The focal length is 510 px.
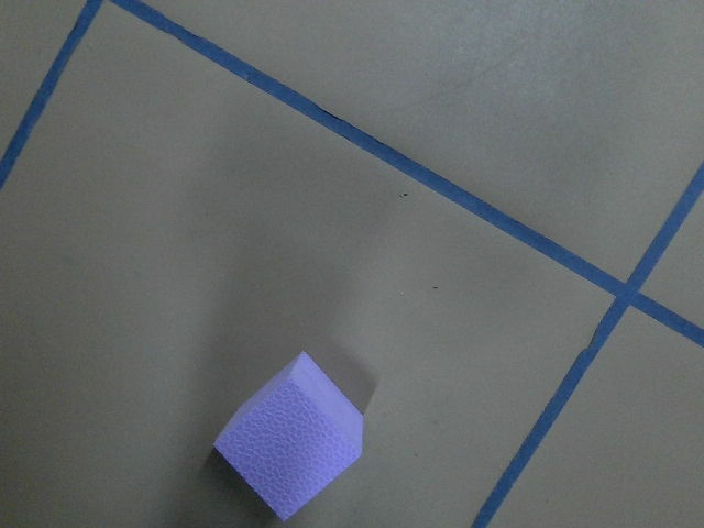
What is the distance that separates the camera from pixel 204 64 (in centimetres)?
33.1

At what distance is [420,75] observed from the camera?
0.33m

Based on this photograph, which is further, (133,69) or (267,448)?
(133,69)

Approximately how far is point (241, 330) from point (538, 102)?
24.3cm

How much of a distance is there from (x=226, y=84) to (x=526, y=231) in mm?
217

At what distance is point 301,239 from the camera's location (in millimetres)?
335

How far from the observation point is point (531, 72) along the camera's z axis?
0.32 meters

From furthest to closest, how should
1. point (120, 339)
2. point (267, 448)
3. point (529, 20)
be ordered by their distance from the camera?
point (120, 339) > point (529, 20) > point (267, 448)

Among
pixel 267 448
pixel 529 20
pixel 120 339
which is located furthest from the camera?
pixel 120 339

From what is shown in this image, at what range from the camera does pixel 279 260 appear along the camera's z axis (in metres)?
0.34

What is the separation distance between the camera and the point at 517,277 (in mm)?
330

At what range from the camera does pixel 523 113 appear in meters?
0.32

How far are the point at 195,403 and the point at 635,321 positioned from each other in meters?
0.29

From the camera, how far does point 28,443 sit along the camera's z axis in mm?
351

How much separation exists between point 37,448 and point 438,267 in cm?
30.2

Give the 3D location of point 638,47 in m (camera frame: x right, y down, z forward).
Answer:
(0.179, -0.135, 0.318)

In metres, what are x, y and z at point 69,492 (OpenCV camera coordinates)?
(-0.197, 0.160, 0.352)

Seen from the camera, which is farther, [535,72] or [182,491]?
[182,491]

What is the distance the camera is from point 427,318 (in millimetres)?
334

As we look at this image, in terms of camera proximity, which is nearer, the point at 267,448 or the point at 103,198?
the point at 267,448

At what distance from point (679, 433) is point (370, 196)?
25.5 centimetres

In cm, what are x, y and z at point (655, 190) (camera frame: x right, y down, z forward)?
(19.2, -4.6, 32.3)

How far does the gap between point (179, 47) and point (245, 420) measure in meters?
0.24
